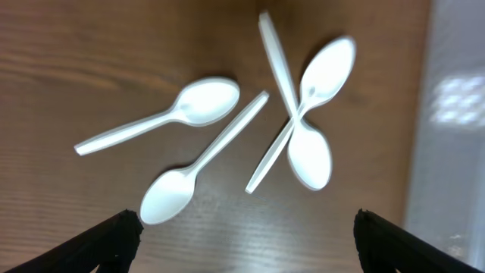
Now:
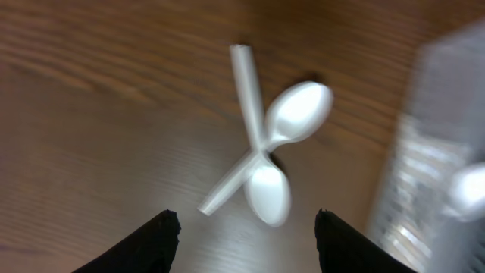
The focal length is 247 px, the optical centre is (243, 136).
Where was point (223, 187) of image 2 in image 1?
[265, 162]
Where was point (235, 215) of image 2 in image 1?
[281, 188]
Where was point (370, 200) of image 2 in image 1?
[409, 149]
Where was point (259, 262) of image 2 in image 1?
[312, 231]
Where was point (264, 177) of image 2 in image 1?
[305, 144]
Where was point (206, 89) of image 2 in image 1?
[234, 66]
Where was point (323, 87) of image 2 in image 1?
[349, 43]
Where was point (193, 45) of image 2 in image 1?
[215, 24]
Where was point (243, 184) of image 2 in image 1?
[285, 155]
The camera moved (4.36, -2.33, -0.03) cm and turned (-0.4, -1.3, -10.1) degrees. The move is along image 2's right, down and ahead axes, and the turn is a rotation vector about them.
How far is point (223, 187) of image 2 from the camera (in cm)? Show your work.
Match in image 1: (265, 162)
Lens distortion: small
With the camera's turn undone = (265, 162) rotated by (0.4, 1.3, 10.1) degrees = (266, 164)
Disparity in x = 266 - 223 = 43 px
Pixels from centre = 266 - 243 = 23 px
Depth = (focal length * move right - pixels from centre * move ahead) / disparity = (247 * 4.36 - 23 * (-0.03)) / 43 = (1076.92 - (-0.69)) / 43 = 1077.61 / 43 = 25.1 cm
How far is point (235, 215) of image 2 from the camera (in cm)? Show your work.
Match in image 1: (281, 188)
Lens distortion: small
With the camera's turn undone = (281, 188) rotated by (0.4, 1.3, 10.1) degrees = (277, 193)
Disparity in x = 277 - 235 = 42 px
Pixels from centre = 277 - 243 = 34 px
Depth = (focal length * move right - pixels from centre * move ahead) / disparity = (247 * 4.36 - 34 * (-0.03)) / 42 = (1076.92 - (-1.02)) / 42 = 1077.94 / 42 = 25.7 cm
